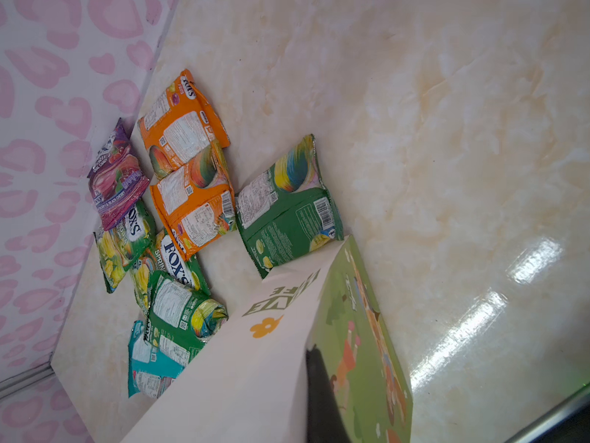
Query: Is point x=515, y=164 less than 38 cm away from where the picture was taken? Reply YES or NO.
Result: YES.
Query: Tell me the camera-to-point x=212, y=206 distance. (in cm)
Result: Approximately 37.5 cm.
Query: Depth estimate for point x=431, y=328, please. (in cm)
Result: Roughly 28.7 cm.
